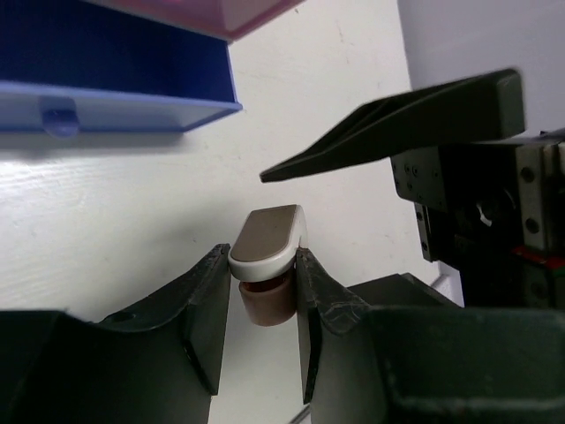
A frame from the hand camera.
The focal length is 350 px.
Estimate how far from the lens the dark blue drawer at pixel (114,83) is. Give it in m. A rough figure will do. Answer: 0.26
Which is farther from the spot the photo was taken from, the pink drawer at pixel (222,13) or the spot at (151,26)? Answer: spot at (151,26)
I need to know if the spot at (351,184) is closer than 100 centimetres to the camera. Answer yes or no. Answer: yes
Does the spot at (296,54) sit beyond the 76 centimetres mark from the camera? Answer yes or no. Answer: no
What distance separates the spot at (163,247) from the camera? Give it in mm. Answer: 286
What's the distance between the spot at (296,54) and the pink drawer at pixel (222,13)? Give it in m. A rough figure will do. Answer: 0.26
